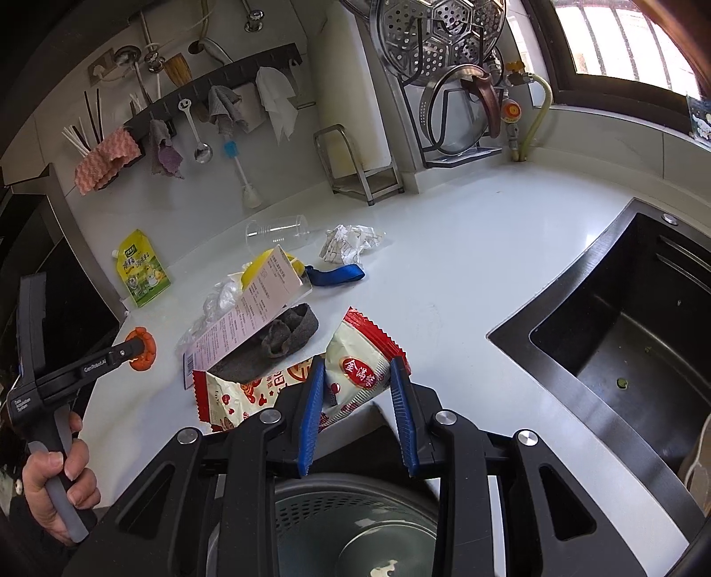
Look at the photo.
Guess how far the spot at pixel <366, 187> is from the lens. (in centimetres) 47.1
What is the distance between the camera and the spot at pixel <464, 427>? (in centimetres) 7.0
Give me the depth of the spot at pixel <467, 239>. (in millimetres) 300
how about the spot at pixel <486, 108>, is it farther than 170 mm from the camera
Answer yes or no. yes
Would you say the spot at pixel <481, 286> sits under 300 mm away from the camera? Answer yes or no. yes
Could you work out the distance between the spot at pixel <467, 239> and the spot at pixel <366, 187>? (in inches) 9.7
